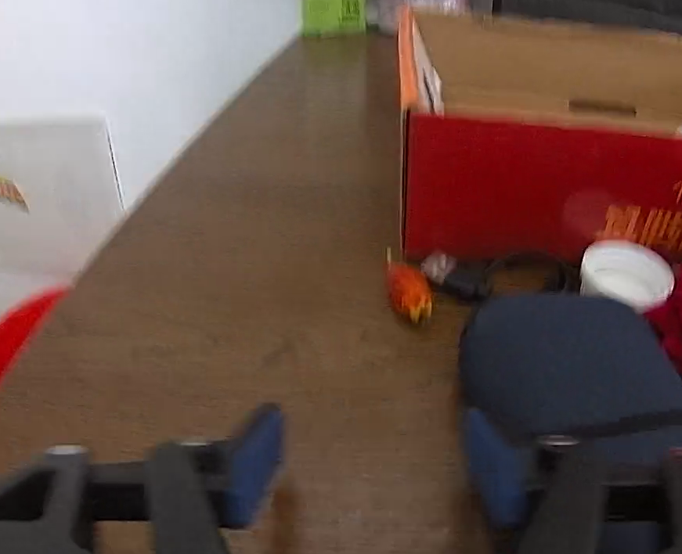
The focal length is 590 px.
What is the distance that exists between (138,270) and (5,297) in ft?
3.682

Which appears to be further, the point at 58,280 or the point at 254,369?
the point at 58,280

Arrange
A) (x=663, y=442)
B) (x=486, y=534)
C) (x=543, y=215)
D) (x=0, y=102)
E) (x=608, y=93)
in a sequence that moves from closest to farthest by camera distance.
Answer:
(x=663, y=442), (x=486, y=534), (x=543, y=215), (x=608, y=93), (x=0, y=102)

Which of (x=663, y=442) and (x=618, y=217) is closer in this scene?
(x=663, y=442)

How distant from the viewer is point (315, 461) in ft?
0.586

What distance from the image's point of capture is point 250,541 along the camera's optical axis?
0.156 meters

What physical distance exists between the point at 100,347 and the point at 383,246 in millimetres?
135

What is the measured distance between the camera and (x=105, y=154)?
0.902 metres

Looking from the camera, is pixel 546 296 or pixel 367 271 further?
pixel 367 271

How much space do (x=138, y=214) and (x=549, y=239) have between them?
211 mm

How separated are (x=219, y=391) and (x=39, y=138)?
0.894 meters

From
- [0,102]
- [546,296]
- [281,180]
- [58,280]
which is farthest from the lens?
[58,280]

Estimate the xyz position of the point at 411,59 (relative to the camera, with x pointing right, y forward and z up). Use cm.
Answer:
(3.4, 27.8, 10.9)

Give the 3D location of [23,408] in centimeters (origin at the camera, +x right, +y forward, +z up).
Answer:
(-12.2, 19.6, -5.0)

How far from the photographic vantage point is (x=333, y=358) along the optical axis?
216 millimetres

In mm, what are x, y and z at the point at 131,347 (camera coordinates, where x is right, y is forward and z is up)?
(-84, 223, -28)

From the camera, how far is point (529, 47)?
406 millimetres

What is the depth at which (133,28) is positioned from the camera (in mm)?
769

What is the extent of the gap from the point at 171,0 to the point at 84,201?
1.328 feet

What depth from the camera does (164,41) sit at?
77.5 cm

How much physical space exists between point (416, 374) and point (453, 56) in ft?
0.975

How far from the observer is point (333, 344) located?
0.729 ft

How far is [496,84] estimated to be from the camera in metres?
0.427
